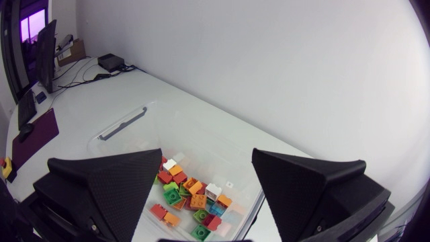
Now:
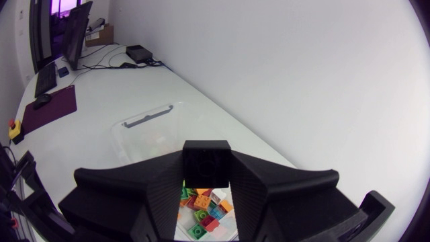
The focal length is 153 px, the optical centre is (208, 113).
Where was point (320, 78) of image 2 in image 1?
[297, 51]
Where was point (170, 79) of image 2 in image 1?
[145, 81]
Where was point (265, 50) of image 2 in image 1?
[234, 32]
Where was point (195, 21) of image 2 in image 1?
[159, 17]
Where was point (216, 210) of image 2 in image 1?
[214, 207]
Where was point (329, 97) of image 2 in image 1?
[310, 69]
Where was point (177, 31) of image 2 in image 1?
[144, 31]
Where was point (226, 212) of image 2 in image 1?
[225, 206]
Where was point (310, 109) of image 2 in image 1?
[292, 84]
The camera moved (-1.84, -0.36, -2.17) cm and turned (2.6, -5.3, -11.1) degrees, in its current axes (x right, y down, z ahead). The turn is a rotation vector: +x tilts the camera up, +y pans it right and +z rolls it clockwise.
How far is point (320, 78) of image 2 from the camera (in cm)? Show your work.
In image 1: (297, 51)
Lens distortion: too large to triangulate
Estimated depth ≈ 36.9 cm
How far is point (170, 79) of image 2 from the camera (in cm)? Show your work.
In image 1: (145, 81)
Lens distortion: too large to triangulate
Estimated depth ≈ 78.1 cm
